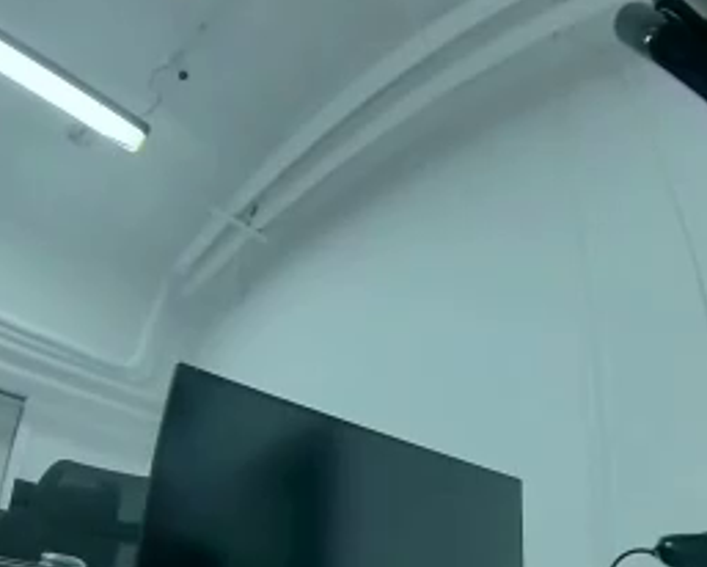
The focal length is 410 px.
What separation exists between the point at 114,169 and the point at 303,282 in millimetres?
1759

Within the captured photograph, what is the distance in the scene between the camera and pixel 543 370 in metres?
0.999

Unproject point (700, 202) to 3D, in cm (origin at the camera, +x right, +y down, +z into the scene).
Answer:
(89.1, -28.4, 90.7)

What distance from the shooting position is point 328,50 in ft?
7.604

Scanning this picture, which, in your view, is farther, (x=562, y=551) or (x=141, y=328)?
(x=141, y=328)

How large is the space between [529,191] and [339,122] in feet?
3.304

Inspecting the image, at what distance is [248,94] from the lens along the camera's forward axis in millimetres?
2588

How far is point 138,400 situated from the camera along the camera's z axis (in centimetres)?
319.1

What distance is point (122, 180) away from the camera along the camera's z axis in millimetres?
3066

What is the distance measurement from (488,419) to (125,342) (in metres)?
2.878

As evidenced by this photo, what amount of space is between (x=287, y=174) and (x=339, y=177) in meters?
0.324

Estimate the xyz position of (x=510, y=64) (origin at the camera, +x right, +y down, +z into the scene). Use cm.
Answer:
(68.8, -109.1, 192.5)

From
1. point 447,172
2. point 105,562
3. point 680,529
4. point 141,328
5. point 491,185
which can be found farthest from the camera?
point 141,328

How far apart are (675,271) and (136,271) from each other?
355.1cm

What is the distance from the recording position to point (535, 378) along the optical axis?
1.005m

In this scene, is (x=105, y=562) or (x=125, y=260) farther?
(x=125, y=260)

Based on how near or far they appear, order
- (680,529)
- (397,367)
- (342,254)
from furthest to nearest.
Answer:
(342,254) > (397,367) > (680,529)

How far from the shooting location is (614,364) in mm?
852

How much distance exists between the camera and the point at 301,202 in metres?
2.806

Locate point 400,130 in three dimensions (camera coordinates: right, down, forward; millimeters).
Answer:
(231, -840, 2339)

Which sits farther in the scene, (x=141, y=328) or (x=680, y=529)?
(x=141, y=328)

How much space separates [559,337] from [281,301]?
5.813 feet

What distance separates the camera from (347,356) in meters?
1.710
